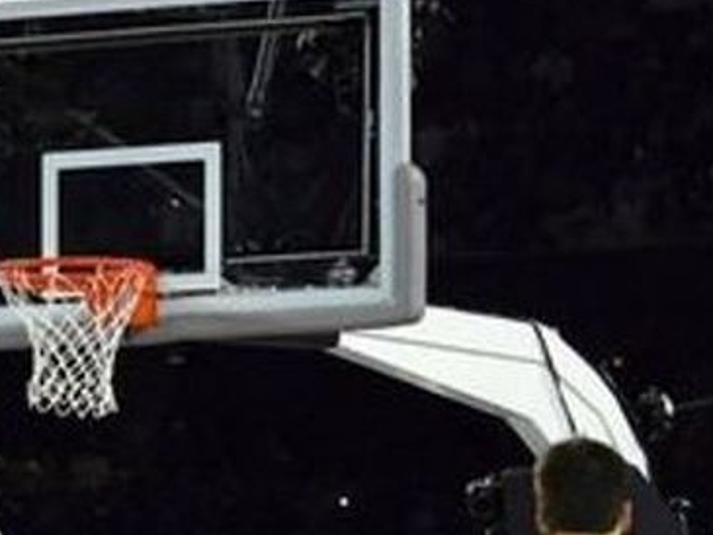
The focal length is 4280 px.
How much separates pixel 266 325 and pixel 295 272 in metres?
0.41

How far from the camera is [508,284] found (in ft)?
95.2

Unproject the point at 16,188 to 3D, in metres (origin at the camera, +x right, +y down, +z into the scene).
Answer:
(-1.38, -0.32, 17.33)

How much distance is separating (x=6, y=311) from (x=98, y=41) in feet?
3.87

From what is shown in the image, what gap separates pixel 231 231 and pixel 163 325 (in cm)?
65

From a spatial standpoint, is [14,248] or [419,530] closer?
[14,248]

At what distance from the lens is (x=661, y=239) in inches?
1138

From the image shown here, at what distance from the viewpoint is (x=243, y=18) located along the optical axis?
1663 cm

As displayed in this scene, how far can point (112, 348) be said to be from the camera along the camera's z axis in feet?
53.2

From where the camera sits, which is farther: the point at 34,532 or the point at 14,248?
the point at 34,532

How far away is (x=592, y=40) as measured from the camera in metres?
30.5

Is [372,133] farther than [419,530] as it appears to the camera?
No

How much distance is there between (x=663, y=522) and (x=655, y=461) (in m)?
14.4

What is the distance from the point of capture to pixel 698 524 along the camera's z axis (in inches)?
1157

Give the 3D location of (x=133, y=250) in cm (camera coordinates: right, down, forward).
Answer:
(-87, -6, 1665)

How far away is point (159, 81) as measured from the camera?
17201mm

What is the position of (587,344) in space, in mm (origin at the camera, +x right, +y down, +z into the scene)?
(1592, 534, 29754)

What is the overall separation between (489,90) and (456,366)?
14.1m

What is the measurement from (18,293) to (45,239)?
0.82 m

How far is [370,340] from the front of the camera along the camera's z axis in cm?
1612

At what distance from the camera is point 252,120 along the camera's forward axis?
16.9 m
